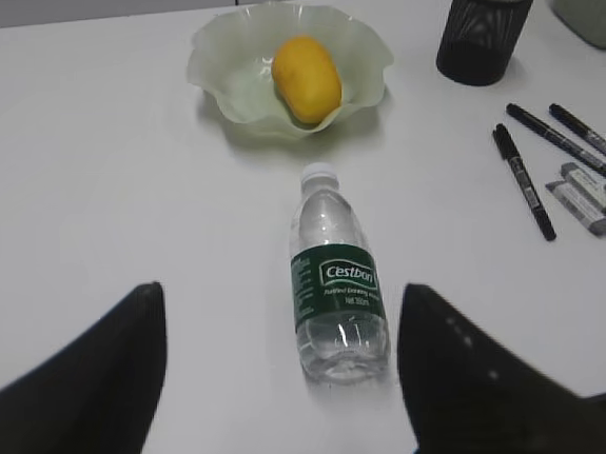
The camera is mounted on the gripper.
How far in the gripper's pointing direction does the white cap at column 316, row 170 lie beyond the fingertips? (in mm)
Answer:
305 mm.
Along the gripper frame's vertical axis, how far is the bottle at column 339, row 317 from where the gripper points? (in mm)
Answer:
Down 124 mm.
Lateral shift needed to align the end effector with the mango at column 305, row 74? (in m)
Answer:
Right 0.030 m.
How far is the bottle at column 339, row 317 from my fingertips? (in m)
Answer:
0.222 m.
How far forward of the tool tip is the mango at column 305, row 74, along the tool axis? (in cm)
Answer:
41.7 cm.
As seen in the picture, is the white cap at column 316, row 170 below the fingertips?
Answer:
No.
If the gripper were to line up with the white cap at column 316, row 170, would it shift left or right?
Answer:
Right.
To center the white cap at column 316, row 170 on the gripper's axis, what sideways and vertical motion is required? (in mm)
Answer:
Right 35 mm, down 68 mm.
